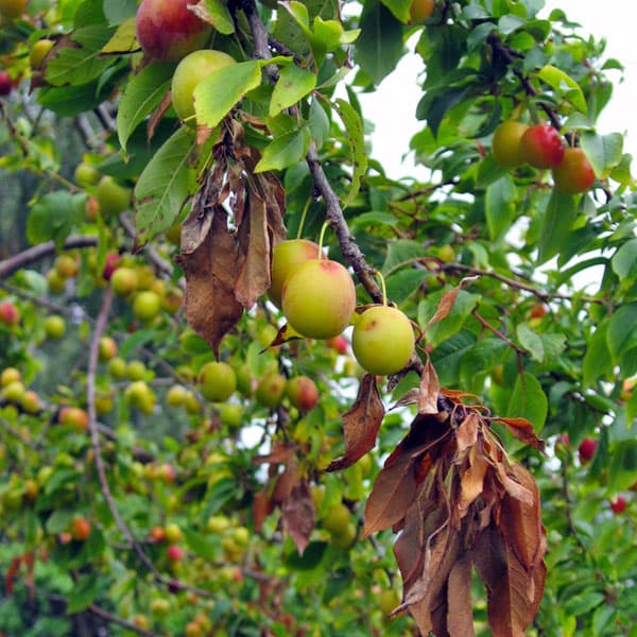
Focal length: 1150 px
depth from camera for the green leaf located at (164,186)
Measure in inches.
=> 22.3 inches
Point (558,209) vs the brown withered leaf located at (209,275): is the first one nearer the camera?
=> no
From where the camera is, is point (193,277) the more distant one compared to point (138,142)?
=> no
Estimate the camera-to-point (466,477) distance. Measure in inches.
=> 20.0 inches
